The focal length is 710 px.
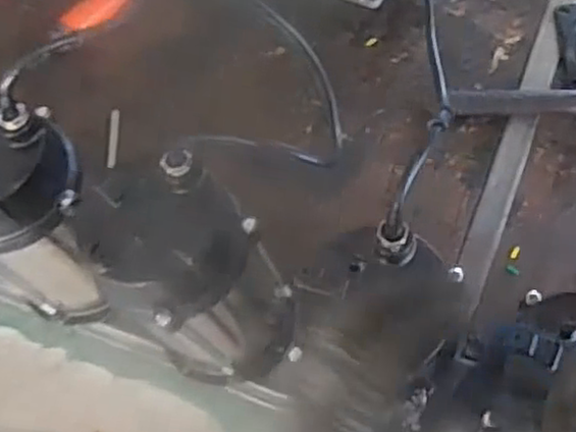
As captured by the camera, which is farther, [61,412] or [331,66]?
[61,412]

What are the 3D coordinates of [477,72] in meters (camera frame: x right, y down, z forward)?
(0.235, -0.178, 0.846)

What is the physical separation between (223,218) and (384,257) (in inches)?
5.61

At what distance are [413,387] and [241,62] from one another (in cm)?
54.3

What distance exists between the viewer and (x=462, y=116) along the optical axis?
2.693 ft

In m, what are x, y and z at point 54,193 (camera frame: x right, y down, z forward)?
(-0.190, -0.020, 0.616)

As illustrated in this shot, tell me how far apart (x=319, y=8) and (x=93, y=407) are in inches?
41.71

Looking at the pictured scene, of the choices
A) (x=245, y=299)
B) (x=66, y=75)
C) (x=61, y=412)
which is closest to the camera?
(x=245, y=299)

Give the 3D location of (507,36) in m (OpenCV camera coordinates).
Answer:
(0.279, -0.230, 0.863)

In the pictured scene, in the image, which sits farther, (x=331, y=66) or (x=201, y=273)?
(x=331, y=66)

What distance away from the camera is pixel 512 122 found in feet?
2.646

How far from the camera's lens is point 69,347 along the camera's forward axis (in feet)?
5.563

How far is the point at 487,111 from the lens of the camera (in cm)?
81.7

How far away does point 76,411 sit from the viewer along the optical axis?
1611 mm

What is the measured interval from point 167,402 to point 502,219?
3.243 ft

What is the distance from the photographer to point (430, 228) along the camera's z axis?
0.771 meters

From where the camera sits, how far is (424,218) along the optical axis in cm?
77.5

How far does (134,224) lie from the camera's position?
0.546 meters

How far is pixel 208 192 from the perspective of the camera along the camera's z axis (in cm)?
56.5

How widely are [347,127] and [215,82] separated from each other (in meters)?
0.189

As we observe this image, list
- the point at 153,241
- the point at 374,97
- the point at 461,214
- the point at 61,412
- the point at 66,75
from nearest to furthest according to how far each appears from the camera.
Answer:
the point at 153,241 → the point at 461,214 → the point at 374,97 → the point at 66,75 → the point at 61,412

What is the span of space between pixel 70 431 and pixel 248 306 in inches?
43.17
